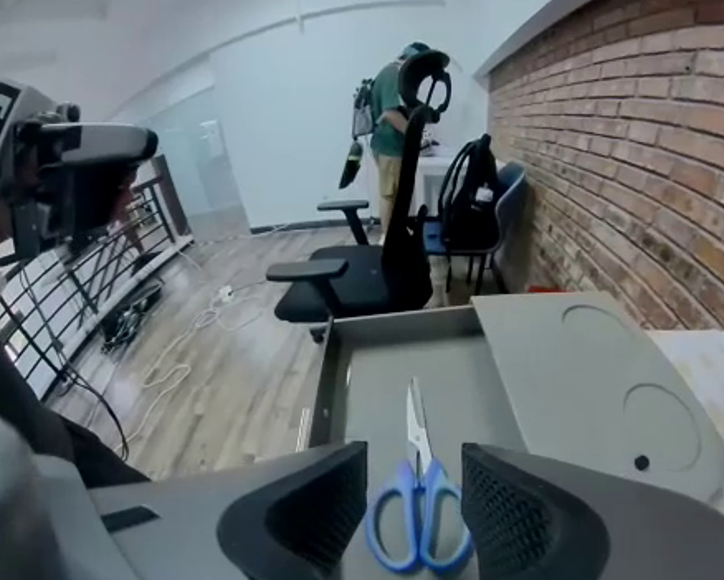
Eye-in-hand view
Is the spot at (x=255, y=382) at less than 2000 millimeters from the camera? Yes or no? yes
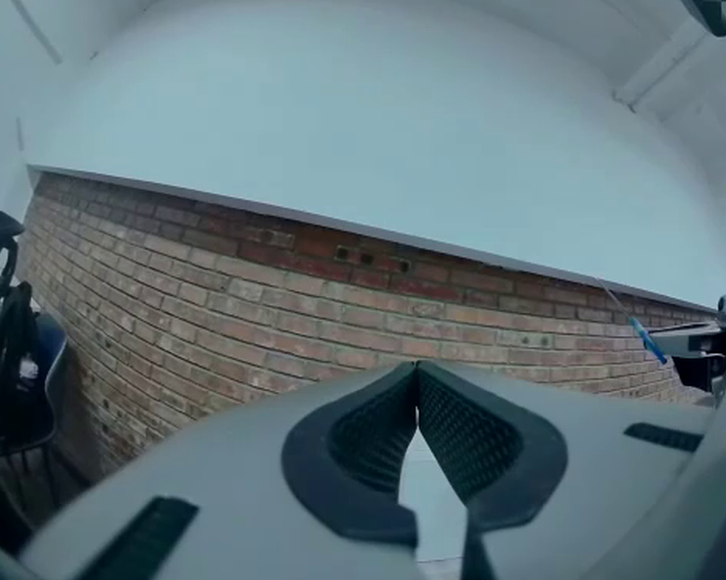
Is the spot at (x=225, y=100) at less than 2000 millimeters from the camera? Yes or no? yes
